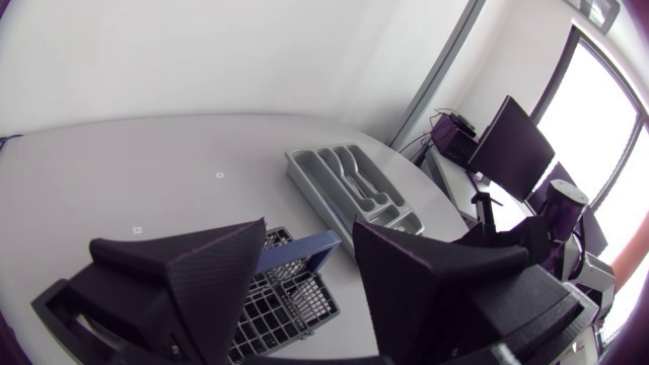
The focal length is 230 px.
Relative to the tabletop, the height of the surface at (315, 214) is 0.0 cm.
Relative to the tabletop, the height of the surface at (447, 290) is 35.4 cm.
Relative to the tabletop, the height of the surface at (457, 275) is 35.8 cm.
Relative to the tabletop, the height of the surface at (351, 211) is 2.8 cm.
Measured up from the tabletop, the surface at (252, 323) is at 12.2 cm.
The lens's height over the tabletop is 38.7 cm.
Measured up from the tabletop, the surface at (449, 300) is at 35.3 cm.
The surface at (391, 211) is 2.9 cm above the tabletop.
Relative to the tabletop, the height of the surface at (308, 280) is 12.2 cm.
